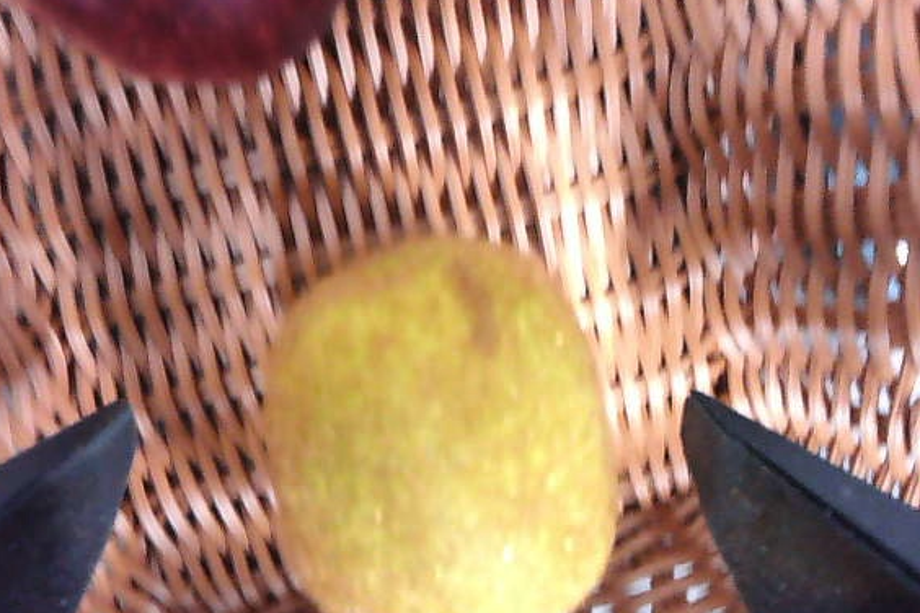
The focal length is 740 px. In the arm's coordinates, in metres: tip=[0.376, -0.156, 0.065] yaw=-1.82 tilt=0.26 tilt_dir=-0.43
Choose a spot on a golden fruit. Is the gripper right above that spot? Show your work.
Golden fruit: pixel (439, 434)
Going straight down, the gripper lands at: (417, 416)
Offset right in the picture ~ 0.002 m
Offset up in the picture ~ 0.004 m
Picture right, in the arm's axes = (cos(yaw), sin(yaw)) = (cos(-1.82), sin(-1.82)) = (-0.247, -0.969)
Picture up, in the arm's axes = (-sin(yaw), cos(yaw)) = (0.969, -0.247)
Move = offset right * picture right + offset up * picture up = 0.002 * (-0.247, -0.969) + 0.004 * (0.969, -0.247) = (0.003, -0.003) m
New position = tip + move = (0.376, -0.156) + (0.003, -0.003) = (0.379, -0.159) m
Distance to move = sqrt(0.003**2 + (-0.003)**2) = 0.004 m
Lined up (within 0.02 m)? 0.004 < 0.02, so yes
